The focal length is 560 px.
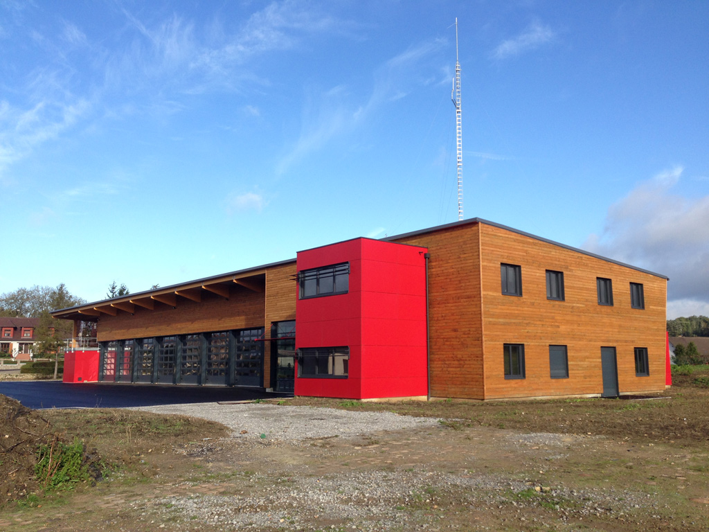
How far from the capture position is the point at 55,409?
661 inches

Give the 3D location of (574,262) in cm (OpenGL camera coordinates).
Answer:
(980, 17, -2503)

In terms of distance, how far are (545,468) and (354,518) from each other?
372cm

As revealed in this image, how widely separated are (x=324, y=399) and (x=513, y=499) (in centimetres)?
1532

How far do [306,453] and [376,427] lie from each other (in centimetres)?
390

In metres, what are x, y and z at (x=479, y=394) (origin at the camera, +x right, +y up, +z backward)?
(4.48, -4.61, -20.14)

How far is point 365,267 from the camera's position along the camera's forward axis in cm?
2128

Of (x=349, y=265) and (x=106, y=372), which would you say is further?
(x=106, y=372)

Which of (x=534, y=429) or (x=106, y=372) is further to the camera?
(x=106, y=372)

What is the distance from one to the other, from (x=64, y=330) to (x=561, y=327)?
54.3m

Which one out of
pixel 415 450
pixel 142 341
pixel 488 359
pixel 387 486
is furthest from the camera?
pixel 142 341

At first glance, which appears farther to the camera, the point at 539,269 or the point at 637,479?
the point at 539,269

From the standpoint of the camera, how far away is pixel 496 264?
2138cm

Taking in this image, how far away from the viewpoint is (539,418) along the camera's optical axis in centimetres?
1526

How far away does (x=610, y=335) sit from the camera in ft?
86.3

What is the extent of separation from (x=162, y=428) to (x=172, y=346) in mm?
28904

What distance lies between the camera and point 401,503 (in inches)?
257

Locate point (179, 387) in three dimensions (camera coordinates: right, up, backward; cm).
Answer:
(-1098, -763, -3525)

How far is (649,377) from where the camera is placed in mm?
28828

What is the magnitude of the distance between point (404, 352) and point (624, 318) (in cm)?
1267

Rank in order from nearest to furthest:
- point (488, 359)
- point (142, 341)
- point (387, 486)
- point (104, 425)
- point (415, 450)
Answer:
point (387, 486)
point (415, 450)
point (104, 425)
point (488, 359)
point (142, 341)

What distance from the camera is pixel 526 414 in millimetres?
16234

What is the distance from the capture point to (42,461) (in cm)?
739
